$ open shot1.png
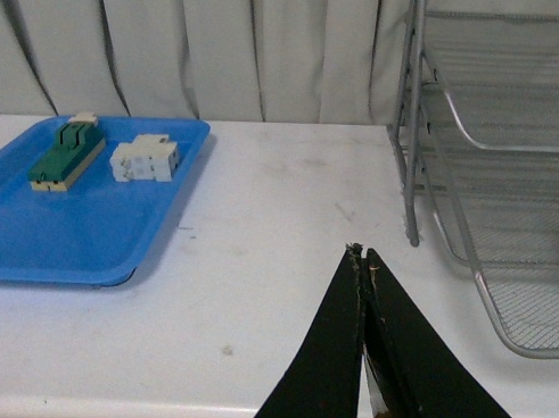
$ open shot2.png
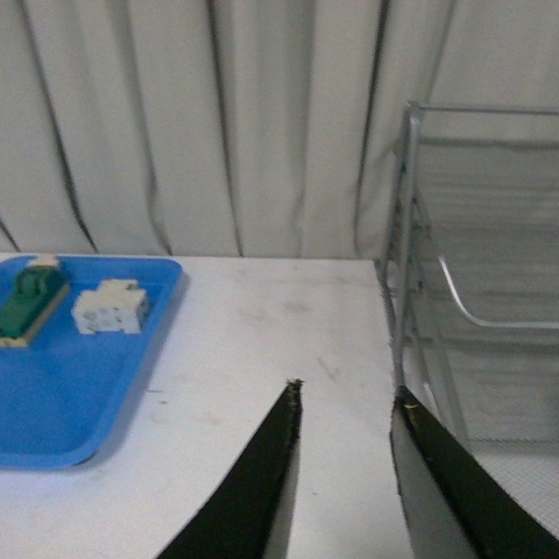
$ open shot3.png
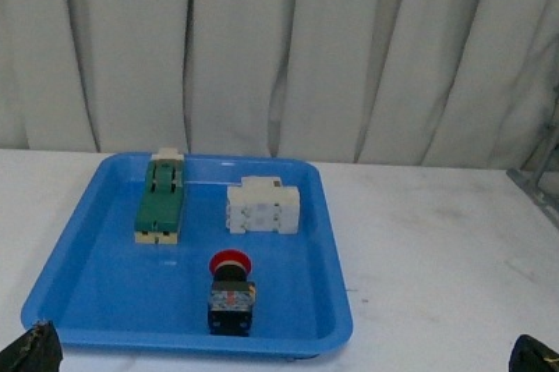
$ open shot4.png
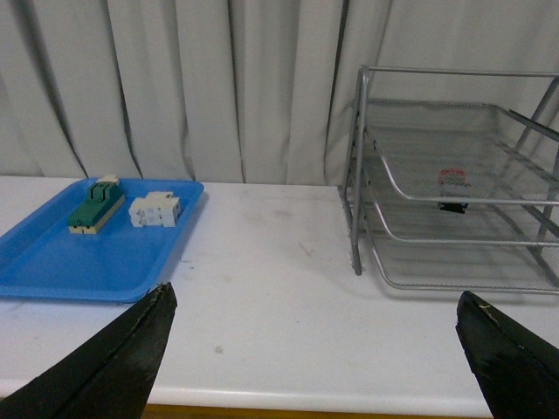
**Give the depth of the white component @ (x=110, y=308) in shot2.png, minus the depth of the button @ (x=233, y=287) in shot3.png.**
0.08 meters

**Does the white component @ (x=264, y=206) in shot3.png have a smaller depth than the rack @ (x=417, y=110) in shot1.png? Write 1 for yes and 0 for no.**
0

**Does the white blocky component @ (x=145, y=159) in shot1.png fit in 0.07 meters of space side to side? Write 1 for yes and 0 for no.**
0

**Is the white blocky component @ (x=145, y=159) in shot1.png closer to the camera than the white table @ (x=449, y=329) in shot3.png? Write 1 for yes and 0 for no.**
0

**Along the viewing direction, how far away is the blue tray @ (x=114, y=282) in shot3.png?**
0.53 meters

